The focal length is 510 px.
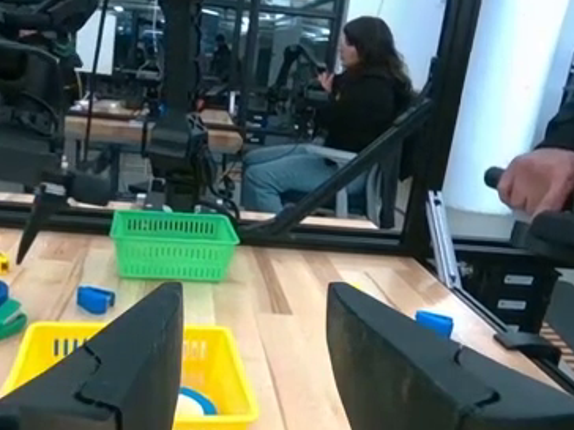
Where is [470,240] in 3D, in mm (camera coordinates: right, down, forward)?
(293, 41, 879)

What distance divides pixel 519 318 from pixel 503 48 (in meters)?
3.32

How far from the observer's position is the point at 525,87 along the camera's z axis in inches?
147.29

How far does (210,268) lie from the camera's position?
0.61 m

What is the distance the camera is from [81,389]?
0.193 ft

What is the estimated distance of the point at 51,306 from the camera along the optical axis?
0.50 m

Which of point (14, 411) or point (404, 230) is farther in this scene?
point (404, 230)

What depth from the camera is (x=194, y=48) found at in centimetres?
66.7

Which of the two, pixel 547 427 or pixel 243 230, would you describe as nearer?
pixel 547 427

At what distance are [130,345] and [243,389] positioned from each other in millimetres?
287

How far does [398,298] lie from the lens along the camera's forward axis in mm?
671

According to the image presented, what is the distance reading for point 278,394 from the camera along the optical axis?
17.07 inches

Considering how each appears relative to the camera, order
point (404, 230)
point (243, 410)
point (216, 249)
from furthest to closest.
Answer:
point (404, 230), point (216, 249), point (243, 410)

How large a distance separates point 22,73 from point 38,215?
0.450 feet

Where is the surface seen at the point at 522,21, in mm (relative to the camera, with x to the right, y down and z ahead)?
(1568, -1310, 3686)

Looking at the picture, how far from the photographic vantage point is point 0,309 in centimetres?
44.2

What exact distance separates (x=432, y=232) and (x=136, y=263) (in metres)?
0.44

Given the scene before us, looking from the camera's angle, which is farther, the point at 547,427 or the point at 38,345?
the point at 38,345

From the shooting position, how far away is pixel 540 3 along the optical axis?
366.9 centimetres

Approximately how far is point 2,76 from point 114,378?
0.42 meters

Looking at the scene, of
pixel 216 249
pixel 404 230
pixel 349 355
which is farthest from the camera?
pixel 404 230

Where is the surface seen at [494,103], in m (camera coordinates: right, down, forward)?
(1.418, -0.778, 3.777)

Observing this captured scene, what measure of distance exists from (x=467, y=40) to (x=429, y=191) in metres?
0.22
